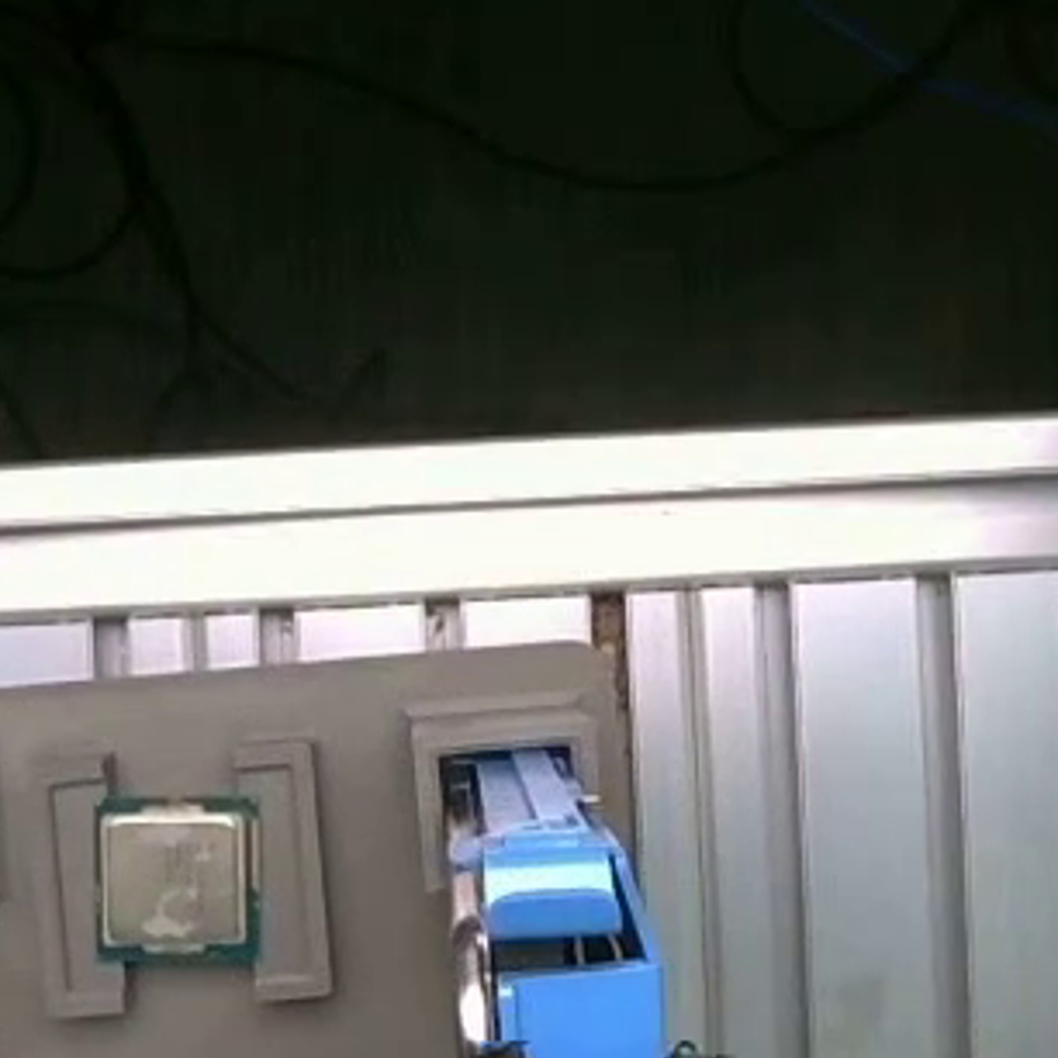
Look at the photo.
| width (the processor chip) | 3.5 centimeters |
